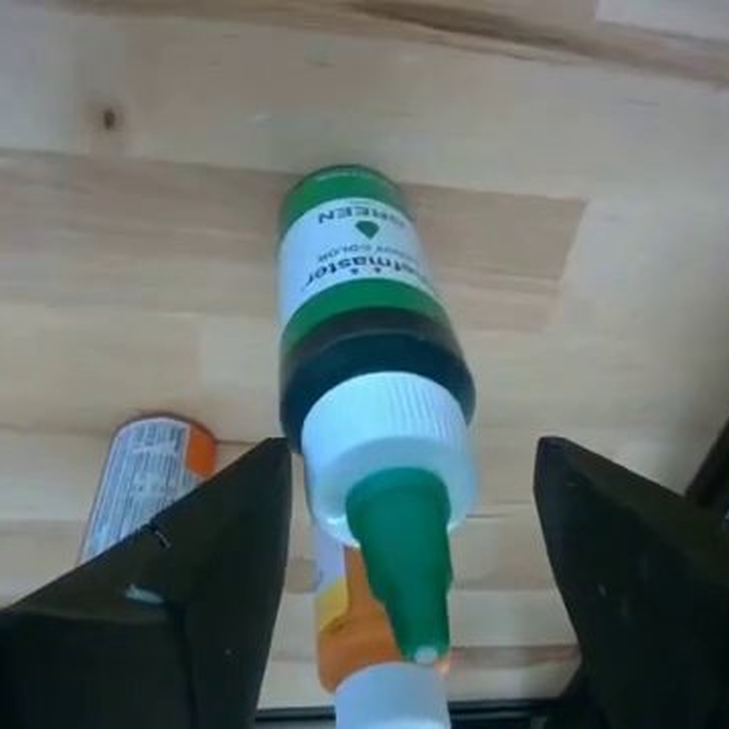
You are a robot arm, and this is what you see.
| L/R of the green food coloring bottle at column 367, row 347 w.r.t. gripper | Left |
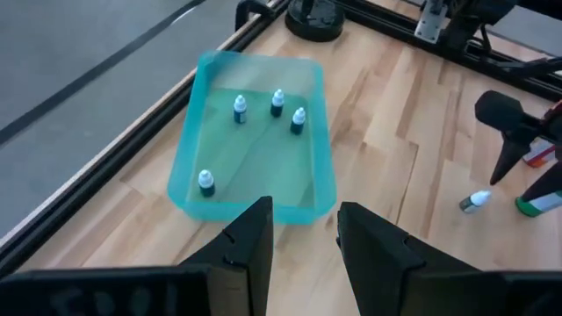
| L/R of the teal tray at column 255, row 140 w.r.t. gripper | Left |
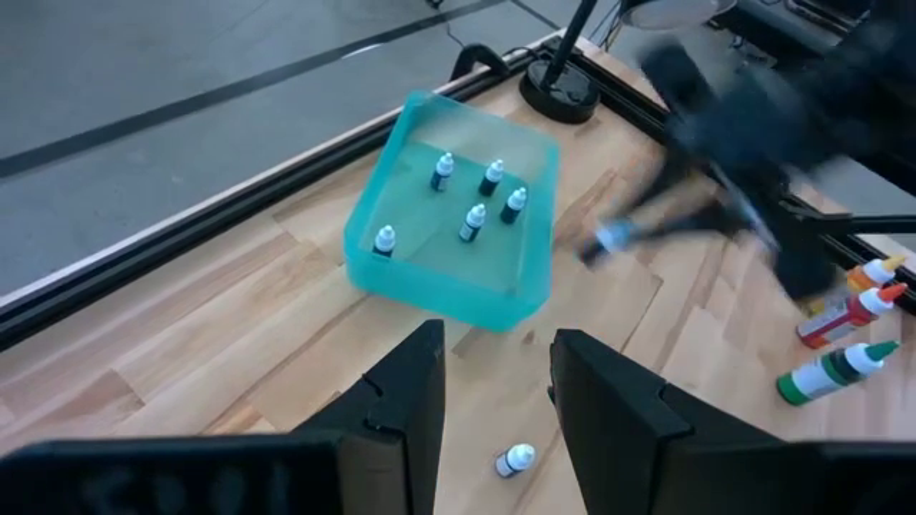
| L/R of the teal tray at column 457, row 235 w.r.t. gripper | Left |
